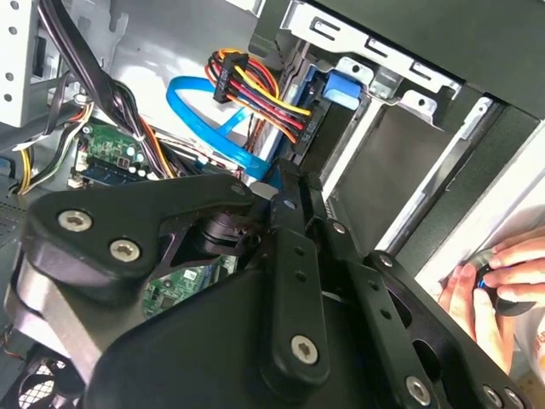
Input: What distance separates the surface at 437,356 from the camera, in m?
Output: 0.09 m.
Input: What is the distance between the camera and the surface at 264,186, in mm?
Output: About 130 mm from the camera.
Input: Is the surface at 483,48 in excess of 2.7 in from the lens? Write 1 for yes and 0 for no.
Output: 1
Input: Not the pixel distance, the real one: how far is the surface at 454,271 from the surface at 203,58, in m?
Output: Somewhere around 0.37 m.
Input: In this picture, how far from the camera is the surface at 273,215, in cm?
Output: Around 11 cm.
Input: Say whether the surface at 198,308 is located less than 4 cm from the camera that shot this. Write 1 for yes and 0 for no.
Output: 0
